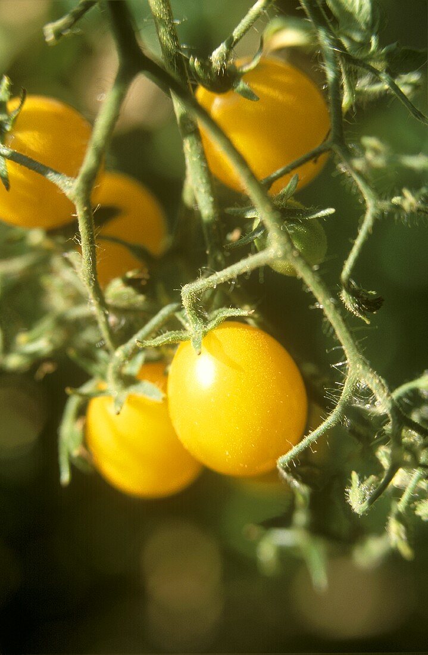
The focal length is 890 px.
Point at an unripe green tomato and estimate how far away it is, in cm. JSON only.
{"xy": [302, 242], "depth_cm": 16.1}
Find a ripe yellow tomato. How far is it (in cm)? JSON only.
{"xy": [236, 399], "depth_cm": 16.5}
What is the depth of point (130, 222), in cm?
21.8
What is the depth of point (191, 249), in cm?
19.5
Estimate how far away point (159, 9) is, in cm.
15.7
